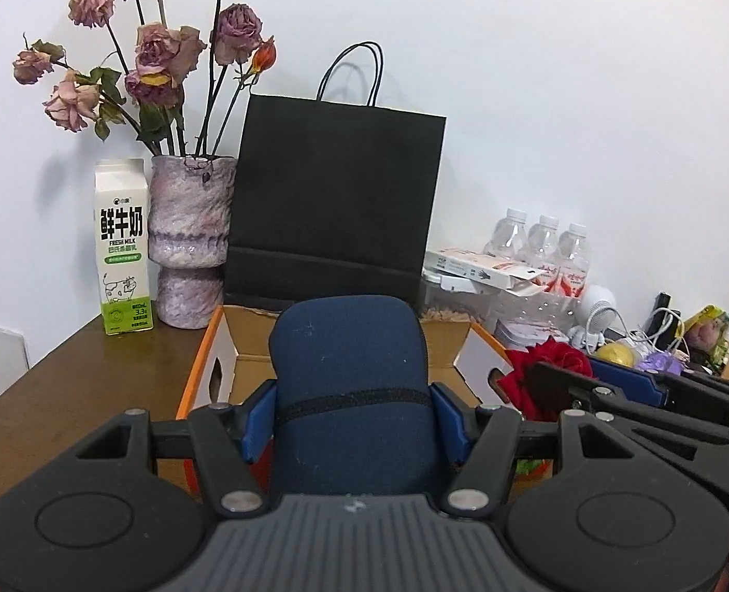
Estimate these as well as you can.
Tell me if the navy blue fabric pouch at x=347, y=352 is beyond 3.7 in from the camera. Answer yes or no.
Yes
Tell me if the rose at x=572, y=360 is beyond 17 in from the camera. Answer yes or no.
No
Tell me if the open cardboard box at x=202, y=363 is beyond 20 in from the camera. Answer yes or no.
No
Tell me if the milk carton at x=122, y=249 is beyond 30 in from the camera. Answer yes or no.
No
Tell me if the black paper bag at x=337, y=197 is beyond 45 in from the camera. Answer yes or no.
No
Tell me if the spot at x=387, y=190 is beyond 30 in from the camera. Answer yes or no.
No
